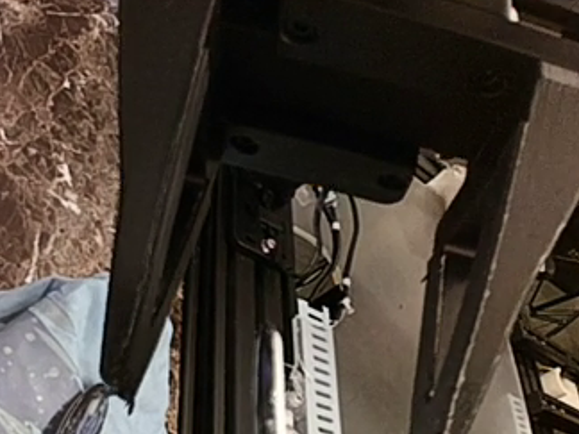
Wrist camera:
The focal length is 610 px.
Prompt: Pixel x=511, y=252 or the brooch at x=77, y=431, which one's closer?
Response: pixel x=511, y=252

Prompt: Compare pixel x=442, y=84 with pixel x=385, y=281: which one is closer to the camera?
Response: pixel x=442, y=84

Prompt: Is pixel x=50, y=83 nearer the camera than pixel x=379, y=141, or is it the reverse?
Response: pixel x=379, y=141

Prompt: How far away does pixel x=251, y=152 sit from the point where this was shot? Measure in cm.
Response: approx. 16.3 cm

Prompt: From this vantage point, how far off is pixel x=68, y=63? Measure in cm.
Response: approx. 49.6 cm

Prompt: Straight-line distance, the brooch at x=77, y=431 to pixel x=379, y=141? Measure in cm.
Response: approx. 15.0 cm

